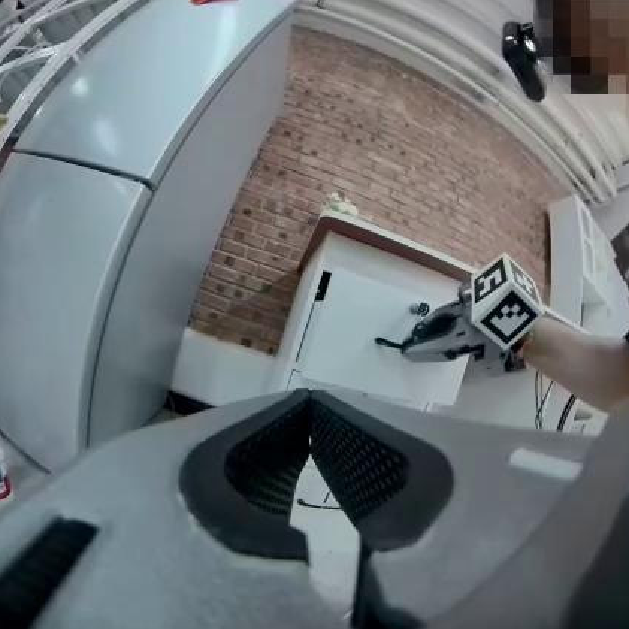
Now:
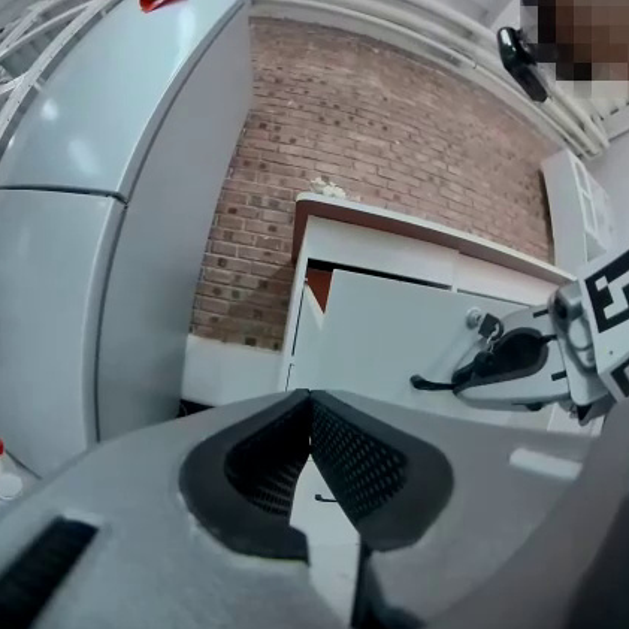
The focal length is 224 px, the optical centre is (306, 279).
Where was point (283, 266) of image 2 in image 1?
[288, 273]
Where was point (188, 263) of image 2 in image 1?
[197, 257]
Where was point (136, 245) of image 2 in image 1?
[155, 233]
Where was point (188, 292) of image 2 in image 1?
[193, 285]
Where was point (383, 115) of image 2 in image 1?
[403, 140]
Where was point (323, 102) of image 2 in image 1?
[348, 119]
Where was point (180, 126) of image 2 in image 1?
[213, 124]
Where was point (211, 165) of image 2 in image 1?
[234, 165]
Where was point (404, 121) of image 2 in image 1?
[422, 149]
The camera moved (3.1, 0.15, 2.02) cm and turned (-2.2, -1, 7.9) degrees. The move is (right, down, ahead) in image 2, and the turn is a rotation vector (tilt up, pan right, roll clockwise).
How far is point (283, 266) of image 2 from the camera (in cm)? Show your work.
Same point in image 1: (288, 273)
Lens distortion: small
Without the rotation = (288, 273) rotated by (2.2, 1, -7.9) degrees = (291, 267)
Shift in x = 291 − 283 = 8 px, too small to triangulate
Estimated depth ≈ 94.1 cm
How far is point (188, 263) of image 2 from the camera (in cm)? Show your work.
Same point in image 1: (197, 257)
Lens distortion: too large to triangulate
Estimated depth ≈ 71.3 cm
